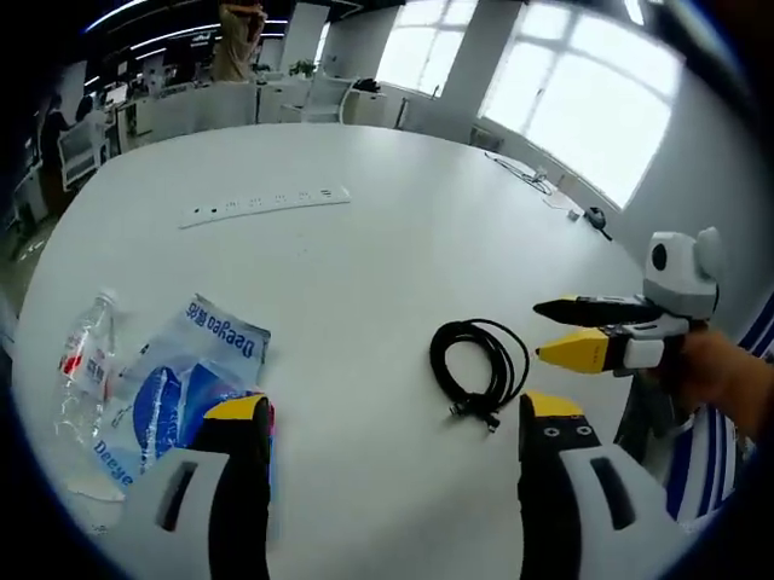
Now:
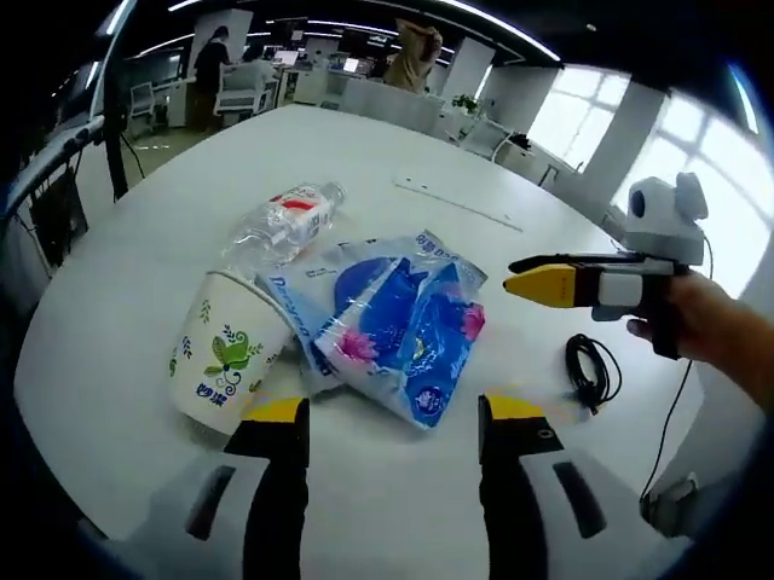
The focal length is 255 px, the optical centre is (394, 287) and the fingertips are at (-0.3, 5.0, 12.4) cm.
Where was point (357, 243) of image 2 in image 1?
[133, 362]
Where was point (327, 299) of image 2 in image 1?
[134, 441]
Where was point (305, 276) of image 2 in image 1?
[112, 428]
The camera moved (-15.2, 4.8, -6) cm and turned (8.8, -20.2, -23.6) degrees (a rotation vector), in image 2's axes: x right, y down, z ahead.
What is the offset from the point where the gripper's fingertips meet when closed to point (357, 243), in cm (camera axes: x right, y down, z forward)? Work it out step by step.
In image 1: (133, 362)
Lens distortion: too large to triangulate
Estimated depth ≈ 26.0 cm
Right of the camera = (x − centre x) × depth ÷ focal length = (357 − 394) × 26.0 ÷ 255 = -3.8 cm
Down from the camera = (y − centre y) × depth ÷ focal length = (243 − 287) × 26.0 ÷ 255 = -4.5 cm
Offset = (right, down, depth) − fingertips = (-3.8, -4.5, 26.0) − (-0.3, 5.0, 12.4) = (-3.5, -9.5, 13.6) cm
Between the fingers? no
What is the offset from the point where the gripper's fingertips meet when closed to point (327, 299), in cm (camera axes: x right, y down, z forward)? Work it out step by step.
In image 1: (134, 441)
Lens distortion: too large to triangulate
Estimated depth ≈ 21.1 cm
Right of the camera ≈ -5.7 cm
Down from the camera ≈ 1.0 cm
Offset = (right, down, depth) − fingertips = (-5.7, 1.0, 21.1) − (-0.3, 5.0, 12.4) = (-5.4, -4.0, 8.7) cm
Between the fingers? no
